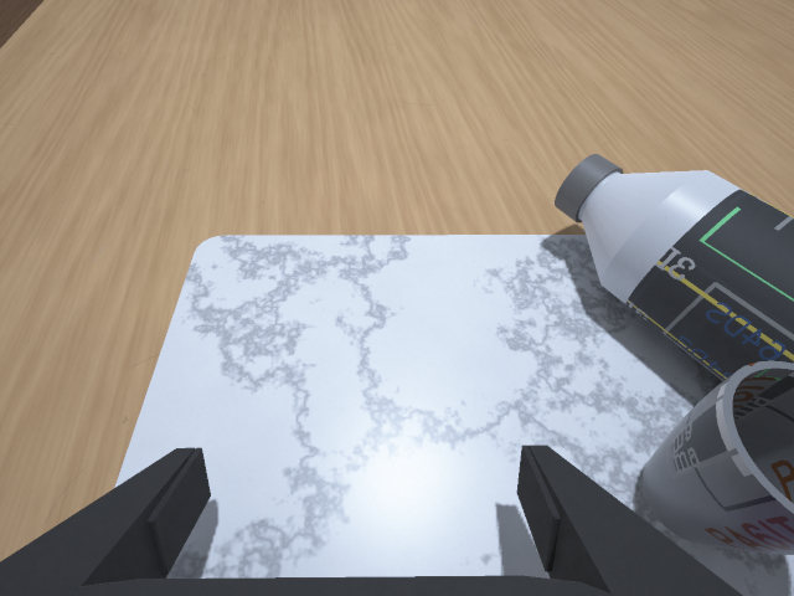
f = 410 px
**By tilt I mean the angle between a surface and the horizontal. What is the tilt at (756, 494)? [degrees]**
88 degrees

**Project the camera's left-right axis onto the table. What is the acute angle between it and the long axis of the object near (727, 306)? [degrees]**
54 degrees

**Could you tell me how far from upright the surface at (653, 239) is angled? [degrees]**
32 degrees

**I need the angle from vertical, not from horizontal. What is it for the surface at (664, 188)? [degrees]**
52 degrees

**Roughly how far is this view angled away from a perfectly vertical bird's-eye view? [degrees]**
37 degrees

